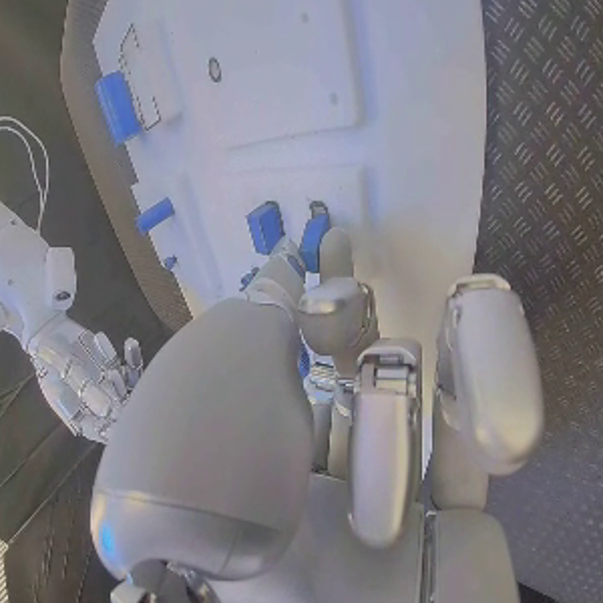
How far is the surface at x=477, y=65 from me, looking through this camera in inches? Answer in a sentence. It's about 2.7 inches away.
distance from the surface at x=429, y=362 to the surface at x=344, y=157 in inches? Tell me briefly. About 4.0 inches, straight-line.
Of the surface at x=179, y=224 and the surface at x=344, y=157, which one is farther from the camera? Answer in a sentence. That's the surface at x=179, y=224.
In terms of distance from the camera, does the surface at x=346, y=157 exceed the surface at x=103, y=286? Nope.
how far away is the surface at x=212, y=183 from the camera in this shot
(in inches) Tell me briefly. Roughly 7.8 inches.
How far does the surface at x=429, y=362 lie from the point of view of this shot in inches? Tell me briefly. 5.8 inches from the camera.
